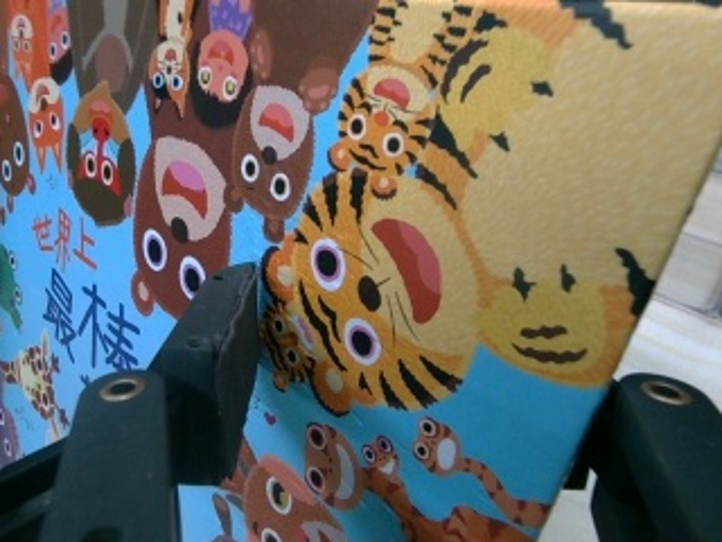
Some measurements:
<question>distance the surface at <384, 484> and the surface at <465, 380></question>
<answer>Estimated: 2.8 cm.</answer>
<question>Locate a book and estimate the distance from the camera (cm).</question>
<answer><409, 226>, 7.6 cm</answer>
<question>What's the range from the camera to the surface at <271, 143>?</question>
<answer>That's 8.9 cm.</answer>
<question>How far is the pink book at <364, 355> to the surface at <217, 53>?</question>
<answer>I don't see a pink book.</answer>
